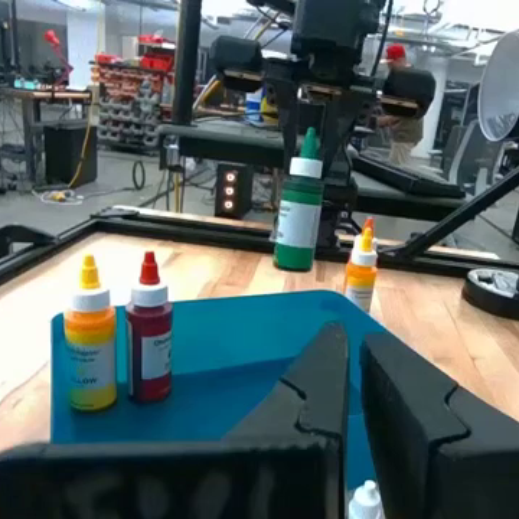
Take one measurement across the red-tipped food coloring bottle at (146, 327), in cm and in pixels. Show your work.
Real size ≈ 3.3 cm
Edges: (129, 327), (170, 327)
Size in pixels = 170 - 129 = 41 px
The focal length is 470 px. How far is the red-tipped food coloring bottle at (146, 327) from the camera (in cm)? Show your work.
Depth = focal length · real size / size in pixels = 470 · 3.3 / 41 = 37.8 cm
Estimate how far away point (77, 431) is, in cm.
34.7
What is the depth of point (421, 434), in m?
0.065
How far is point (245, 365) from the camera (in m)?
0.460
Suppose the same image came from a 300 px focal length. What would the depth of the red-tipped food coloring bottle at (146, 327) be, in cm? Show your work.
Depth = focal length · real size / size in pixels = 300 · 3.3 / 41 = 24.1 cm
